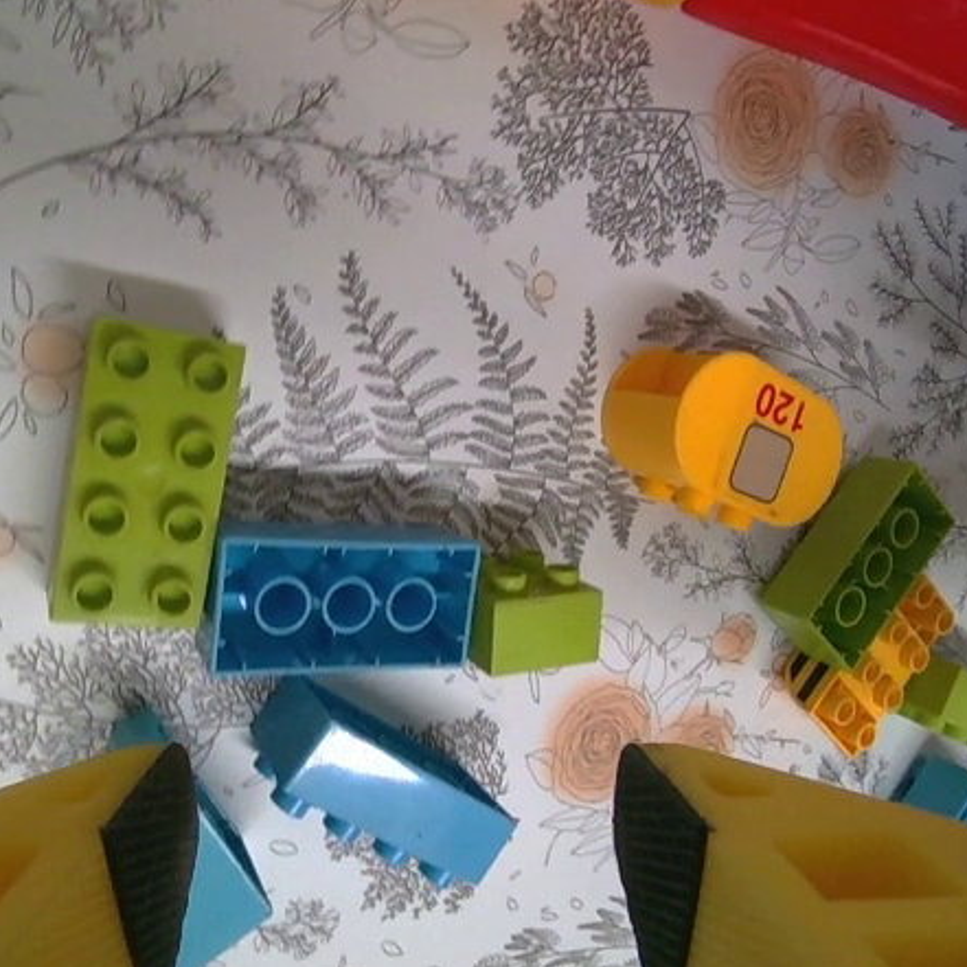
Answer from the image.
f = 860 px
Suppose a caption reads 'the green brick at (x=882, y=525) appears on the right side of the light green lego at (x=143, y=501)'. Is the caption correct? yes
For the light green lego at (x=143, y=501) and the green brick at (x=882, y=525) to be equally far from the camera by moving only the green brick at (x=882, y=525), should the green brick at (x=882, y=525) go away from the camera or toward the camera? toward the camera
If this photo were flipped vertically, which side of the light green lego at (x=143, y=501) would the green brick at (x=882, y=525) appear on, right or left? right
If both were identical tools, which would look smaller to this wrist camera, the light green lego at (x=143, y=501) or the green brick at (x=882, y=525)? the green brick
